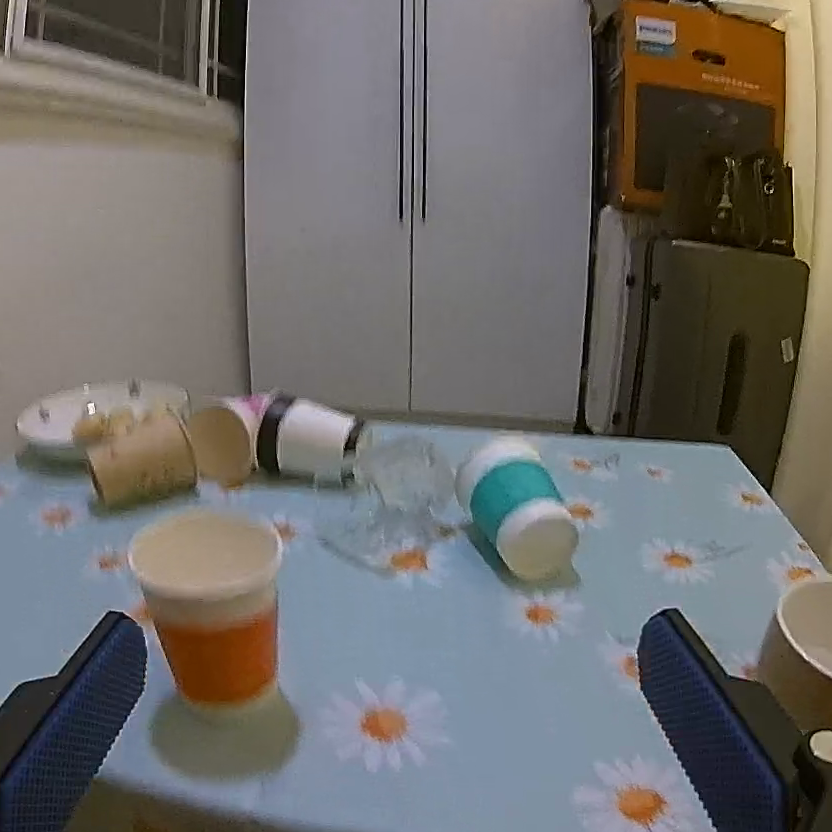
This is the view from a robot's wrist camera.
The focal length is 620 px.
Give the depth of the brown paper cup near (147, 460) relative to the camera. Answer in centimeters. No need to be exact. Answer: It's 49 centimeters away.
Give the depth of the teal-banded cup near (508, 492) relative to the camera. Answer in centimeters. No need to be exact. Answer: It's 41 centimeters away.
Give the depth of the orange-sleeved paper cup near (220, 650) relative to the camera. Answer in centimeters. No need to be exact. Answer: It's 26 centimeters away.
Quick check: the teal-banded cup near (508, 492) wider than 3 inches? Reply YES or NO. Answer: NO
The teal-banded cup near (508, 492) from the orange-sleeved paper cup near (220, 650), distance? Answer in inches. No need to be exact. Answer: ~9 inches
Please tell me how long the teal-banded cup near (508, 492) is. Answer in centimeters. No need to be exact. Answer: That's around 11 centimeters.
